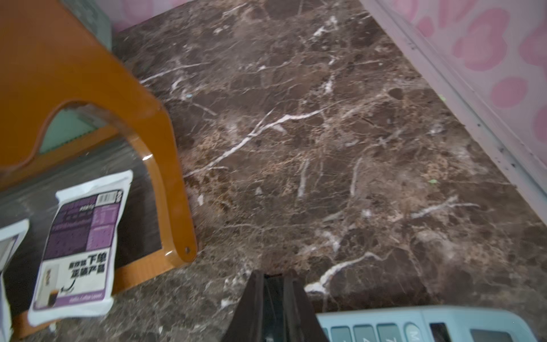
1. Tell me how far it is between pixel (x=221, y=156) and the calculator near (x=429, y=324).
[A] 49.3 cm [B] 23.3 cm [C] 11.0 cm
B
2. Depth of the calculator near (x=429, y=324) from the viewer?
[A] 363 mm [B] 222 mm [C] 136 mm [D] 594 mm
C
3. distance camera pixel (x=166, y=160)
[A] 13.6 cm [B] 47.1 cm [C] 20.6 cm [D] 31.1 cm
C
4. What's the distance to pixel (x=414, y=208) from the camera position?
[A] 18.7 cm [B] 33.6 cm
A
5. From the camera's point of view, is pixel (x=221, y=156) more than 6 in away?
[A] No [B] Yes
B
